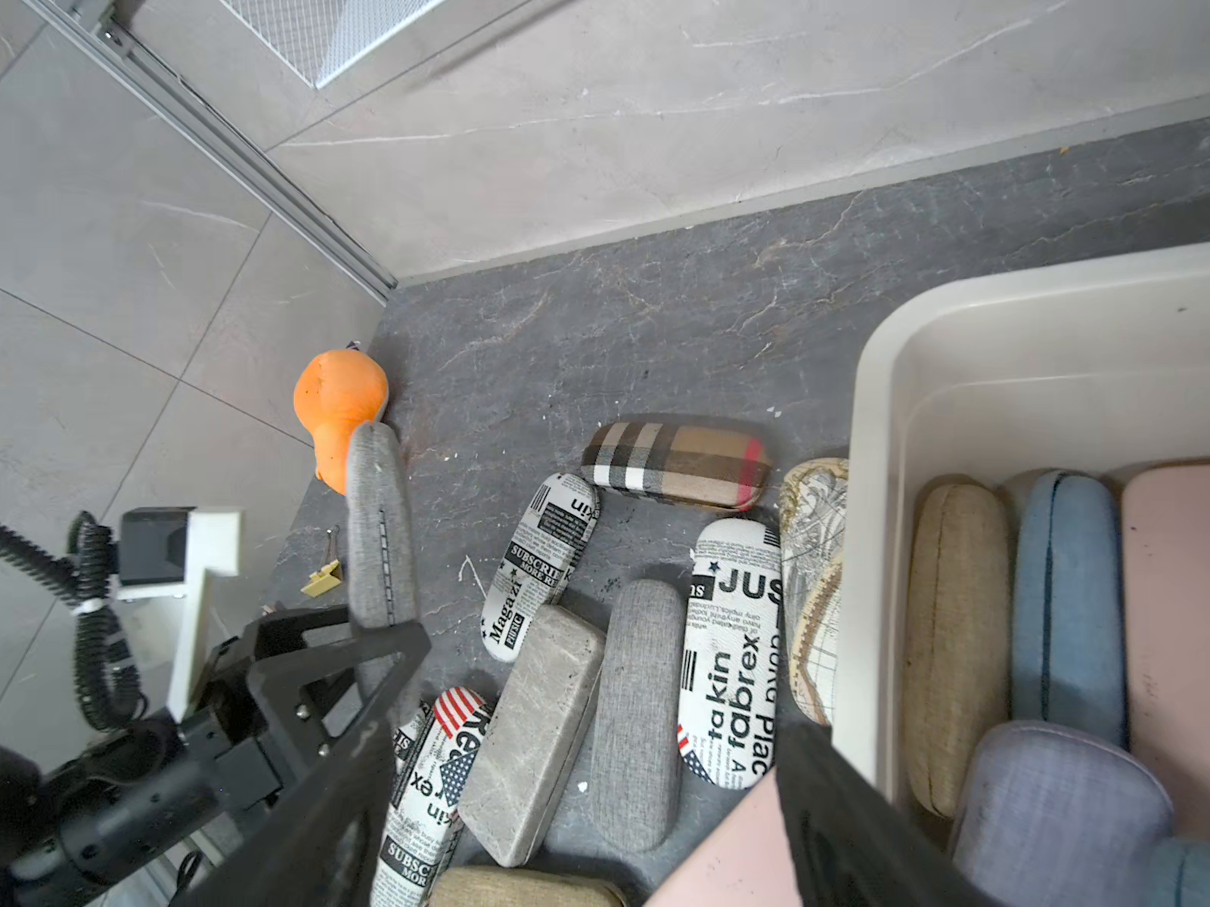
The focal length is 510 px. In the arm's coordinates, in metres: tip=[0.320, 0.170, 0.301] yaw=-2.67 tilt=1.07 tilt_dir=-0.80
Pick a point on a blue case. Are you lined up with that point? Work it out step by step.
Blue case: at (1066, 605)
Where the gripper would land if it went straight down: (812, 765)
Offset right in the image ≈ 0.132 m
Offset up in the image ≈ 0.059 m
Image right, in the arm's axes = (cos(yaw), sin(yaw)) = (cos(-2.67), sin(-2.67)) = (-0.891, -0.454)
Image up, in the arm's axes = (-sin(yaw), cos(yaw)) = (0.454, -0.891)
Move = offset right · image right + offset up · image up = 0.132 · (-0.891, -0.454) + 0.059 · (0.454, -0.891) = (-0.091, -0.112) m
New position = tip + move = (0.320, 0.170) + (-0.091, -0.112) = (0.229, 0.058) m
Distance to move = √((-0.091)² + (-0.112)²) = 0.144 m
Lined up (within 0.02 m)? 0.144 ≥ 0.02, so no
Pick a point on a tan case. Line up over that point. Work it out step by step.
Tan case: at (957, 643)
Where the gripper would land if it went straight down: (812, 765)
Offset right in the image ≈ 0.085 m
Offset up in the image ≈ 0.048 m
Image right, in the arm's axes = (cos(yaw), sin(yaw)) = (cos(-2.67), sin(-2.67)) = (-0.891, -0.454)
Image up, in the arm's axes = (-sin(yaw), cos(yaw)) = (0.454, -0.891)
Move = offset right · image right + offset up · image up = 0.085 · (-0.891, -0.454) + 0.048 · (0.454, -0.891) = (-0.054, -0.081) m
New position = tip + move = (0.320, 0.170) + (-0.054, -0.081) = (0.266, 0.089) m
Distance to move = √((-0.054)² + (-0.081)²) = 0.097 m
Lined up before moving (within 0.02 m)? 0.097 ≥ 0.02, so no
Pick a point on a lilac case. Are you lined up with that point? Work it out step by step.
Lilac case: at (1055, 809)
Where the gripper would land if it went straight down: (812, 765)
Offset right in the image ≈ 0.097 m
Offset up in the image ≈ -0.015 m
Image right, in the arm's axes = (cos(yaw), sin(yaw)) = (cos(-2.67), sin(-2.67)) = (-0.891, -0.454)
Image up, in the arm's axes = (-sin(yaw), cos(yaw)) = (0.454, -0.891)
Move = offset right · image right + offset up · image up = 0.097 · (-0.891, -0.454) + (-0.015) · (0.454, -0.891) = (-0.093, -0.031) m
New position = tip + move = (0.320, 0.170) + (-0.093, -0.031) = (0.227, 0.139) m
Distance to move = √((-0.093)² + (-0.031)²) = 0.098 m
Lined up (within 0.02 m)? 0.098 ≥ 0.02, so no
